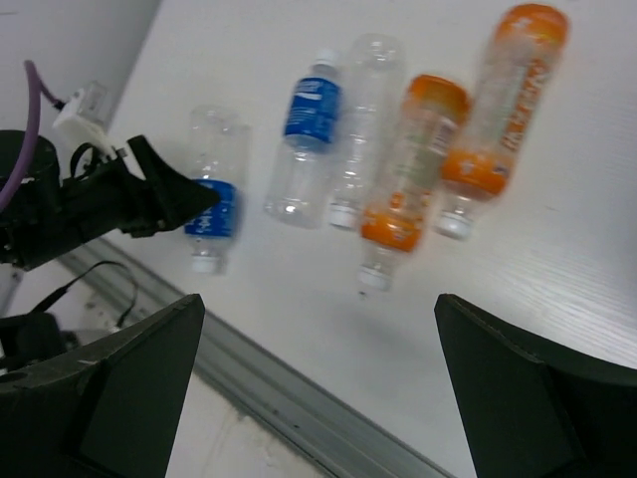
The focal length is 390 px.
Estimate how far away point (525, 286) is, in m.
0.372
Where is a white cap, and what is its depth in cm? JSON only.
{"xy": [452, 224], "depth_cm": 37.1}
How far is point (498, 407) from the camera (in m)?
0.097
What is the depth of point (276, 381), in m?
0.474
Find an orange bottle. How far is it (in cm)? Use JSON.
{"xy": [530, 37], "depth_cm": 34.9}
